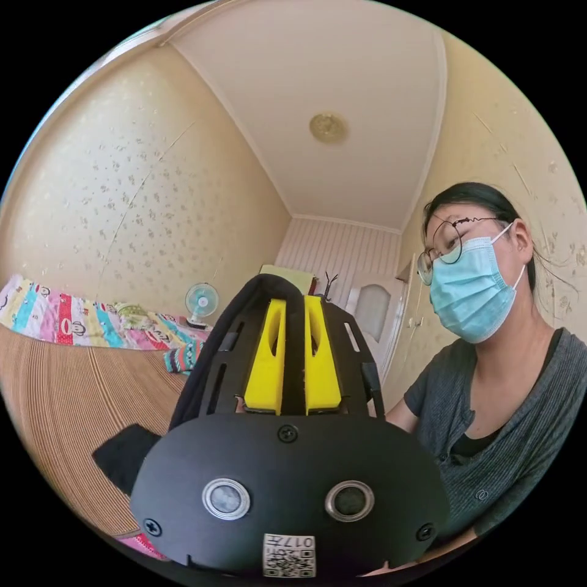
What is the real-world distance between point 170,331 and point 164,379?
33.65 inches

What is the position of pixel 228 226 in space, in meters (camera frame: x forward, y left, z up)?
(2.471, 1.072, 1.159)

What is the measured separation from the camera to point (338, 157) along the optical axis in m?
2.202

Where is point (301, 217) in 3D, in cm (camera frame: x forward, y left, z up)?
(412.4, -13.3, 210.5)

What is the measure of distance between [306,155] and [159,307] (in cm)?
318.6

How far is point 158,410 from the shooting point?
51.0cm

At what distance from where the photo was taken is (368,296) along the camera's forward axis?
3.224 meters

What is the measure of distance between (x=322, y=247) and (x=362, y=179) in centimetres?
168.6

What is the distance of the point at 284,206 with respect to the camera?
12.418 ft

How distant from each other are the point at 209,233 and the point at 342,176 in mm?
2472

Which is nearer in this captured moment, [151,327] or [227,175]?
[151,327]

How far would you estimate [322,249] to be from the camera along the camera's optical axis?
12.205 feet

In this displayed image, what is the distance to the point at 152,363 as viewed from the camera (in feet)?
2.692

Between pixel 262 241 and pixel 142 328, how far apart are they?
2.724 m

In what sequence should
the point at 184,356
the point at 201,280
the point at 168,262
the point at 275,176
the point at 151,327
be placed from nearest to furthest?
the point at 184,356, the point at 151,327, the point at 168,262, the point at 201,280, the point at 275,176

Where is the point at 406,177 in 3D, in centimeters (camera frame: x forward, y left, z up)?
(207.6, -184.8, 204.3)

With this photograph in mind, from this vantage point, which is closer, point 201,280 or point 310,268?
point 201,280

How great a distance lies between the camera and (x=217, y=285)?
8.433ft

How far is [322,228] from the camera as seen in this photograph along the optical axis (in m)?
3.888

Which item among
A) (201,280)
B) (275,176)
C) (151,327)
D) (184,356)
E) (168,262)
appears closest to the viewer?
(184,356)

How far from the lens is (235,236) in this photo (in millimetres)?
2676

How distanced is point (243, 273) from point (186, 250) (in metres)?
1.260

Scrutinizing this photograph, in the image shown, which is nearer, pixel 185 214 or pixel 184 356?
pixel 184 356
